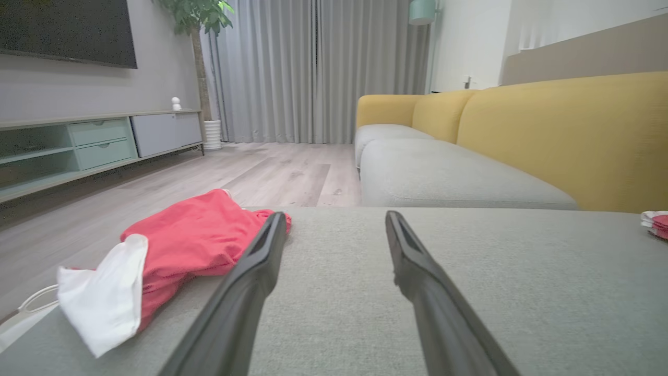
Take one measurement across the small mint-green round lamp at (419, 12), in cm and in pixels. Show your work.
Physical span ~ 27.7 cm
Endpoints: (409, 12), (435, 12)
Span in the image = 435 - 409 = 26 px
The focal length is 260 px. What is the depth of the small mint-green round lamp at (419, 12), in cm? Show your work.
Distance = focal length * physical span / span in the image = 260 * 27.7 / 26 = 277.0 cm
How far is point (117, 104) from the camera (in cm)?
212.2
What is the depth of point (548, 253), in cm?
33.4
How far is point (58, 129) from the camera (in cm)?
143.9
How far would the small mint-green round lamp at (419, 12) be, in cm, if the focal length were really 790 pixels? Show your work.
Distance = focal length * physical span / span in the image = 790 * 27.7 / 26 = 841.7 cm
